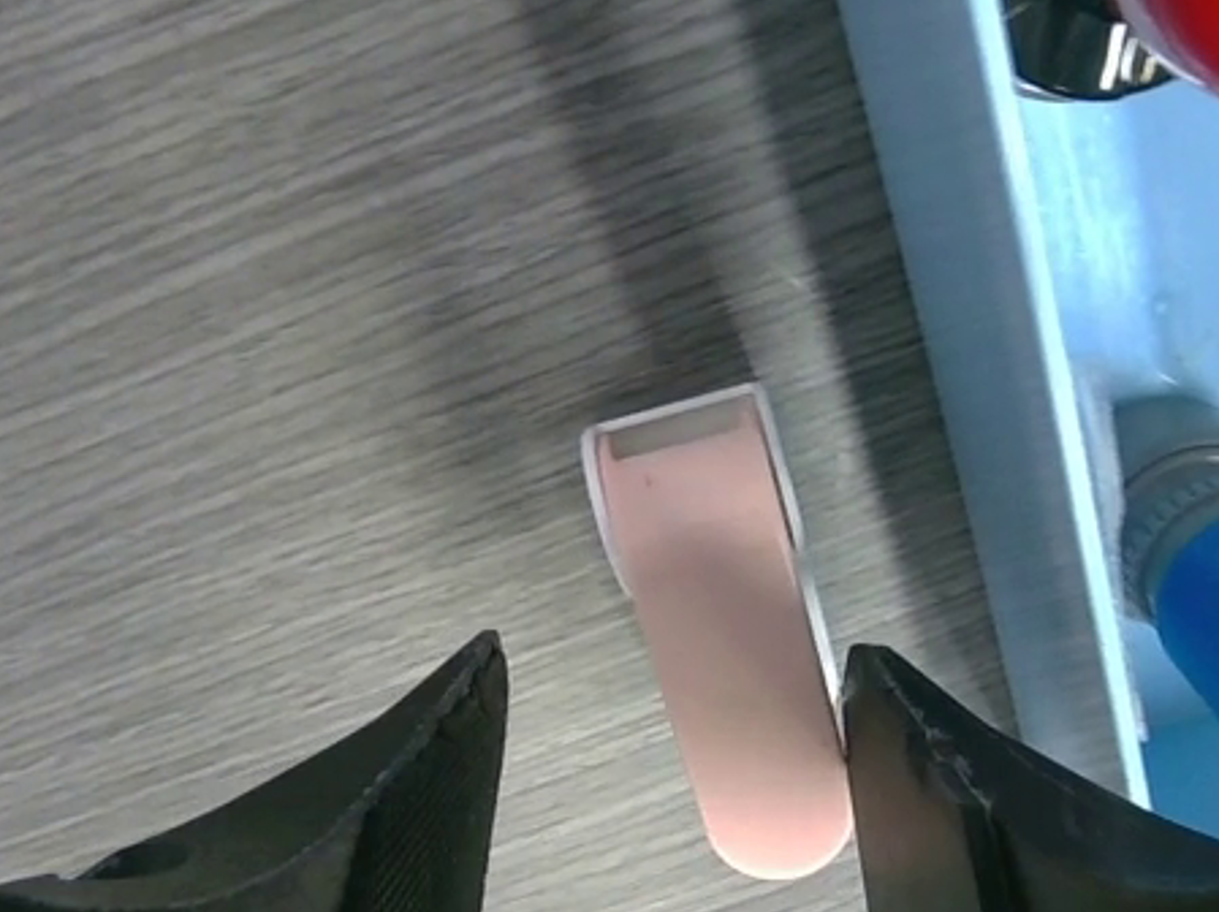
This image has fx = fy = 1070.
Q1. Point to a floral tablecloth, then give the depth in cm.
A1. This photo doesn't show any floral tablecloth.

